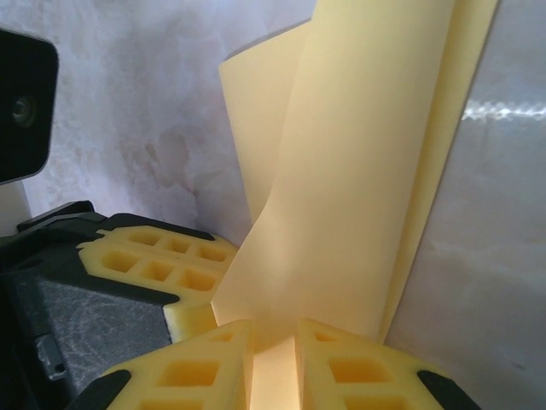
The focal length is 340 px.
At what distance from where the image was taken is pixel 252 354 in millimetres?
90

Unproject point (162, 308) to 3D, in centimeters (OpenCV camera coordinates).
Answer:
(-2.8, 2.5, 8.4)

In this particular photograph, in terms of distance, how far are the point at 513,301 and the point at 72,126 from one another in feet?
0.912

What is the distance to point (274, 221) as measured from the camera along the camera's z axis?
0.095 meters

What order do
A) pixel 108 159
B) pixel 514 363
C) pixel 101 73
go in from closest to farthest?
pixel 514 363 → pixel 101 73 → pixel 108 159

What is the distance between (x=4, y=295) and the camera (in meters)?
0.088

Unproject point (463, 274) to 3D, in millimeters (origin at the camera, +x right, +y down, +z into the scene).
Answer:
(39, 14, 69)

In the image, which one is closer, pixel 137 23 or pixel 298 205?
pixel 298 205

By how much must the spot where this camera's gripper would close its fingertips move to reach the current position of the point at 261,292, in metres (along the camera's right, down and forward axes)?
(-0.004, -0.010, 0.007)

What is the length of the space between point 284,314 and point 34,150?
8.7 cm

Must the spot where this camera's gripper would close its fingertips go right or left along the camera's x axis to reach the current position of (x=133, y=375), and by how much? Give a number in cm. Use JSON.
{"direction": "left", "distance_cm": 2.7}

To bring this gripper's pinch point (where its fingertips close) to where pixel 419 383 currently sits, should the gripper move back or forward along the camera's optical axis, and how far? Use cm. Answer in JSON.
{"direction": "back", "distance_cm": 3.4}

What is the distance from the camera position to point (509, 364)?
66 millimetres

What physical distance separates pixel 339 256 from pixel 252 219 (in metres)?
0.039

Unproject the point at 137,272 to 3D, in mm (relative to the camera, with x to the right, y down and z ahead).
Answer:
(-39, 18, 95)

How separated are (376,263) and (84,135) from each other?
0.222m

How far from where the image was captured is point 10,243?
0.326 feet

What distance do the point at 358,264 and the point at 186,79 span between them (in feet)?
0.297

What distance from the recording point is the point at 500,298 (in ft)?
0.212

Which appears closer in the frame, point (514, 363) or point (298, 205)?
point (514, 363)

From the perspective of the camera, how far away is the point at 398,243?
75mm

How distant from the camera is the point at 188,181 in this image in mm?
140

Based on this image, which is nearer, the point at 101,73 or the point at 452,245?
the point at 452,245

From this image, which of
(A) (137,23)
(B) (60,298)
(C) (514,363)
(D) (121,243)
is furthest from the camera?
(A) (137,23)

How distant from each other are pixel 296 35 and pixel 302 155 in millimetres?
30

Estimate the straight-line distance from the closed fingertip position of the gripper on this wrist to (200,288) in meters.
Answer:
0.027

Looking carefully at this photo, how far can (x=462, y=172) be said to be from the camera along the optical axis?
64 millimetres
